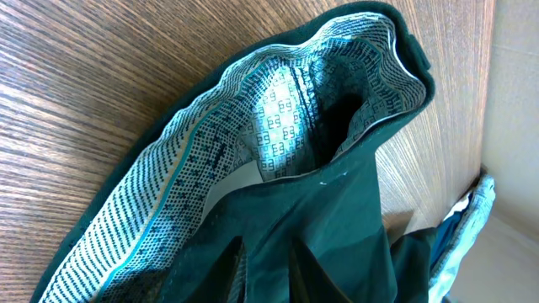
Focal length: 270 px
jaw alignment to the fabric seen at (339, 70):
0.030 m right, 0.053 m up
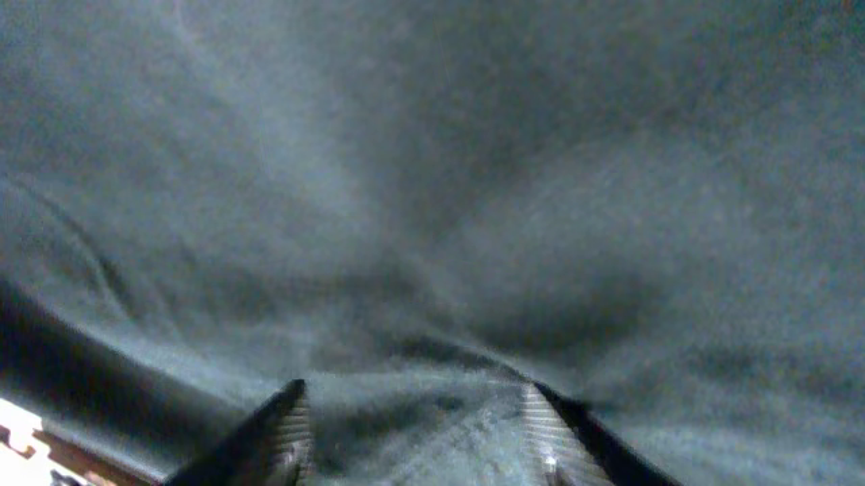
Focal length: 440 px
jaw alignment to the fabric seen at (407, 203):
0.004 m left, 0.044 m up
